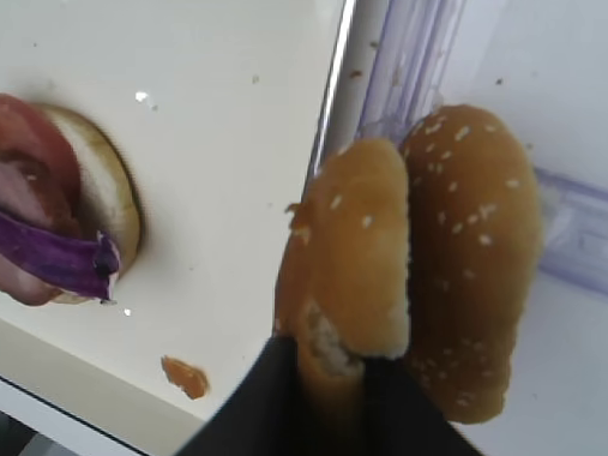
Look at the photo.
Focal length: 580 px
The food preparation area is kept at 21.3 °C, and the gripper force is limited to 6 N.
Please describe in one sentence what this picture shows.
A dark gripper is at a sesame-topped bun piece beside another seeded bun, while a partly assembled sandwich lies on a white surface to the left.

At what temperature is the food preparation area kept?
21.3 °C

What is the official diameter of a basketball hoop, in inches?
18 inches

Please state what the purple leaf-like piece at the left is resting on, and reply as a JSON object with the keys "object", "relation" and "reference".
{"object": "purple leaf-like piece", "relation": "on", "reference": "partly assembled sandwich"}

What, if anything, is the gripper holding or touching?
A sesame-seeded bun piece

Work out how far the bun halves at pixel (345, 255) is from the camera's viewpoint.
0.096 m

